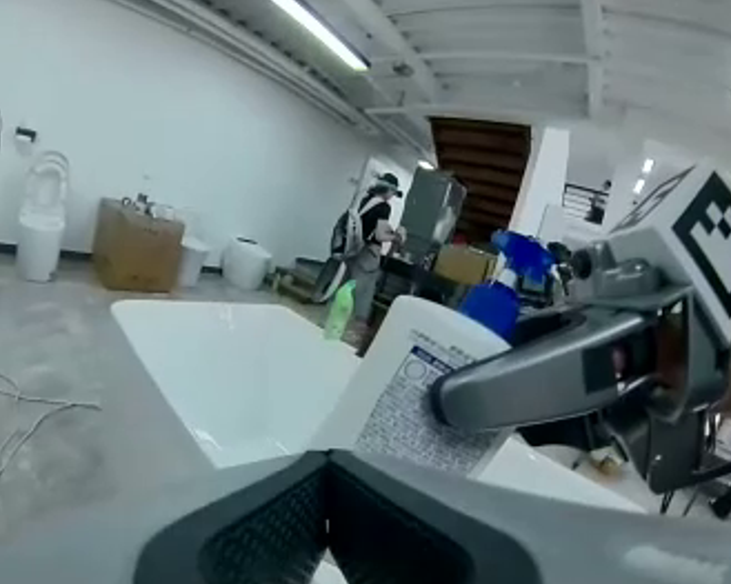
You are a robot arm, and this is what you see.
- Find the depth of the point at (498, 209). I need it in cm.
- 448.0 centimetres
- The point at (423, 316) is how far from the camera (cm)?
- 15.5 centimetres
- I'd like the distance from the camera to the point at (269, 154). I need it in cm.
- 399.4 centimetres
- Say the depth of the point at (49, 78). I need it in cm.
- 183.1 centimetres
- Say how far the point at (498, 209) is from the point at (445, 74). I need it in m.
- 1.971 metres
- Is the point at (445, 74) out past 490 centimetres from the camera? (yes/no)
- no
